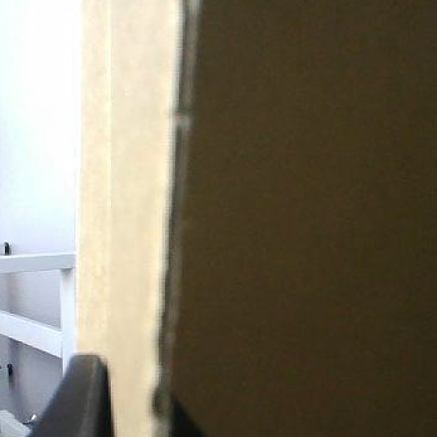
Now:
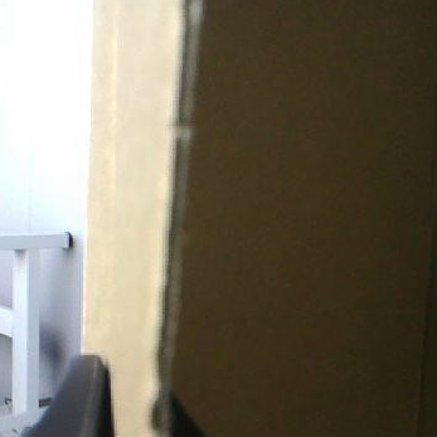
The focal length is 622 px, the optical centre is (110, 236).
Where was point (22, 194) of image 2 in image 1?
[67, 211]
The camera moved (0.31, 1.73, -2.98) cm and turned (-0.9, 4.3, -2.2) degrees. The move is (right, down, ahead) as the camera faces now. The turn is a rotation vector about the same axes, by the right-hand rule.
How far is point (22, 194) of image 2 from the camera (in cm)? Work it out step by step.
Match in image 1: (67, 211)
Lens distortion: small
Corrected for the turn = (67, 211) rotated by (0.9, -4.3, 2.2) degrees = (21, 198)
Parallax in y = 198 - 194 = 4 px, too small to triangulate
Depth by eye ≈ 214.7 cm
